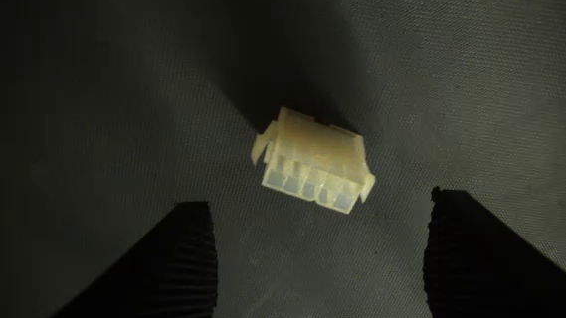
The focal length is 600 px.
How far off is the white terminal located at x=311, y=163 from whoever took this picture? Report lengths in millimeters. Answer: 148
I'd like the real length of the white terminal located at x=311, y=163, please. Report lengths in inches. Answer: 1.4
